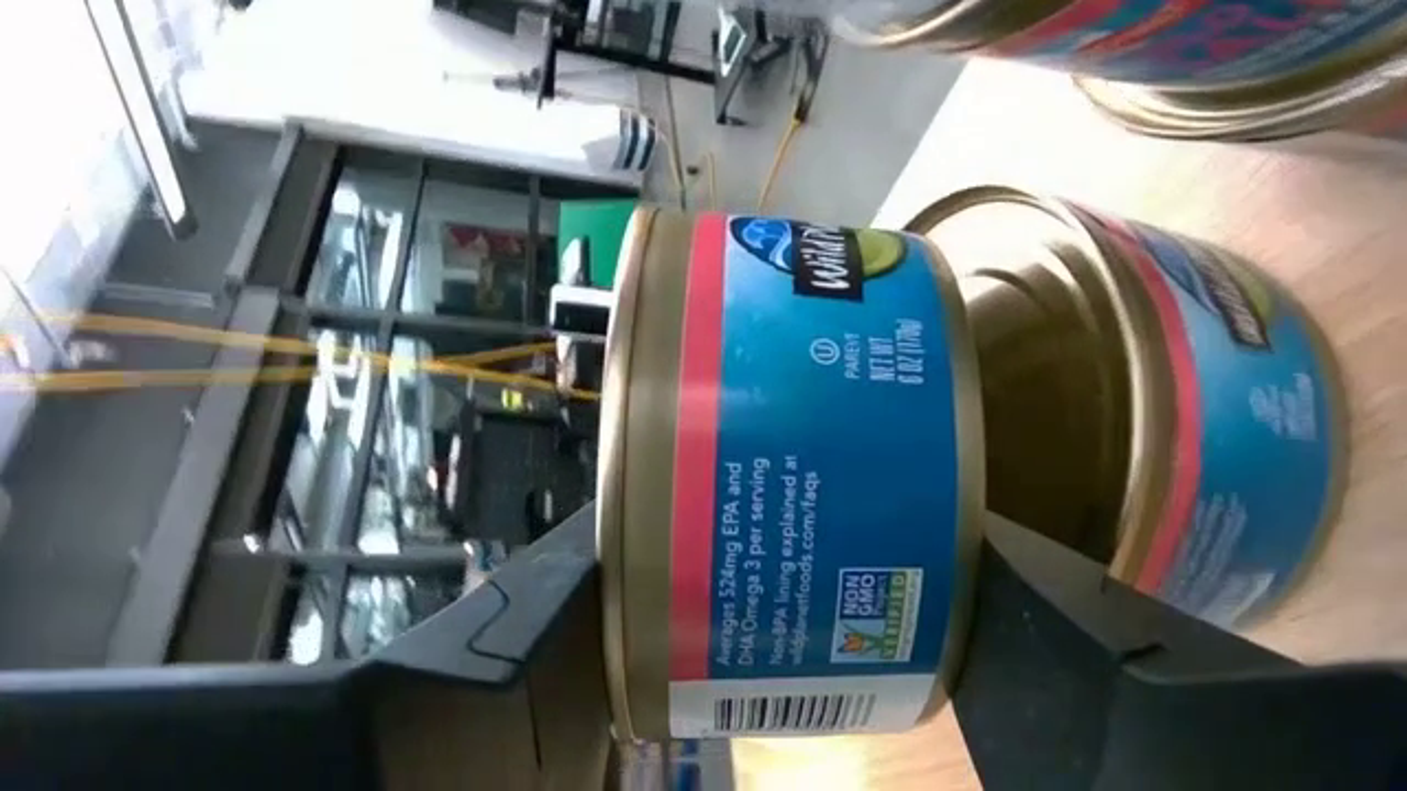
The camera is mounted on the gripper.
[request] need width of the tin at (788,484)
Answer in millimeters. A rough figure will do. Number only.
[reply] 44
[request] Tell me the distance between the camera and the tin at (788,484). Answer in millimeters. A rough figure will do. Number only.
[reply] 80
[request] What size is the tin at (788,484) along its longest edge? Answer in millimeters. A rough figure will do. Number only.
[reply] 67
